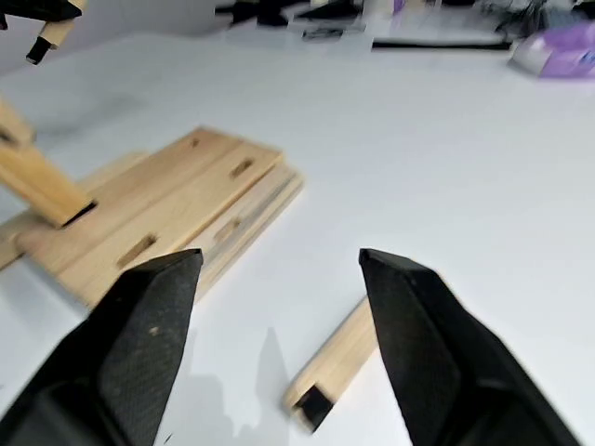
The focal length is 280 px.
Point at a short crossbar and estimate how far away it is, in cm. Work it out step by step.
Pixel: (339, 367)
Edge pixels: (319, 349), (355, 376)
Size in pixels = sqrt((355 - 319)^2 + (376 - 349)^2) = 45 px
Physical size ≈ 2.6 cm
Depth = focal length * physical size / size in pixels = 280 * 2.6 / 45 = 16.2 cm
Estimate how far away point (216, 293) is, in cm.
22.2
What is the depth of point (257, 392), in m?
0.173
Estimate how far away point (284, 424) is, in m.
0.161
